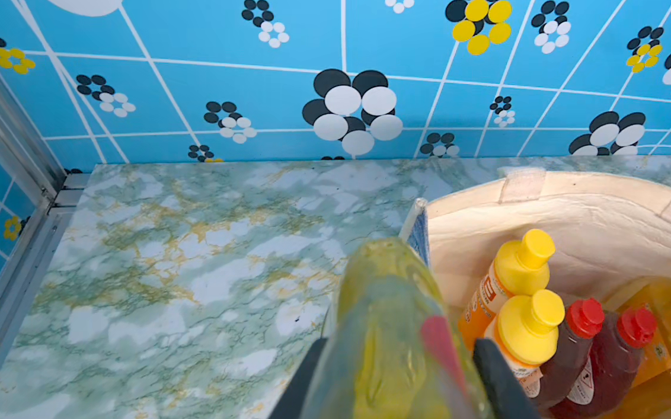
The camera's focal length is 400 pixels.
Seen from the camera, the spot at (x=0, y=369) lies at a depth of 53.6 cm.
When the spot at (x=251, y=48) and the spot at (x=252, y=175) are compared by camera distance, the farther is the spot at (x=252, y=175).
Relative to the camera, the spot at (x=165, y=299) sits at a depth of 57.4 cm.
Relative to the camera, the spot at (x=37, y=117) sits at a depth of 61.1 cm.
